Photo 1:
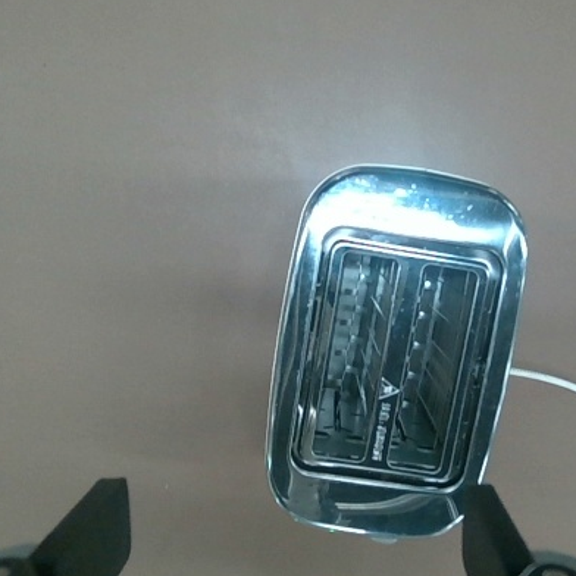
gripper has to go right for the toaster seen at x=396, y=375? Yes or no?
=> Yes.
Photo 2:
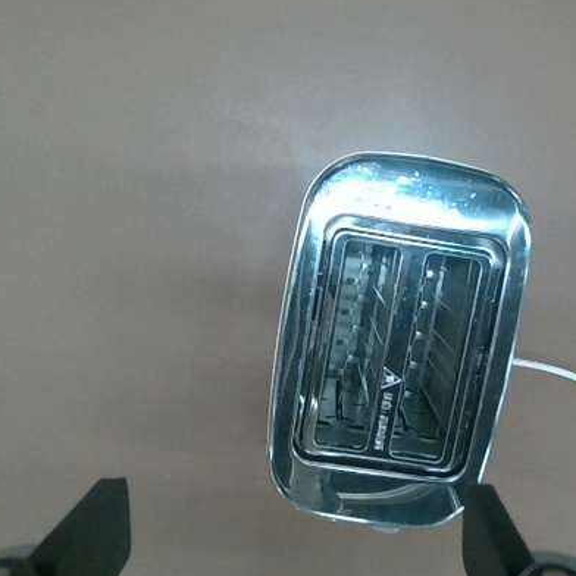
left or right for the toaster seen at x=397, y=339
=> right
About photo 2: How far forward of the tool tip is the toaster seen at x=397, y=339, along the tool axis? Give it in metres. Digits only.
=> 0.209
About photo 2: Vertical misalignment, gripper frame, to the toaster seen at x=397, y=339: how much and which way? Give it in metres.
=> 0.003 up
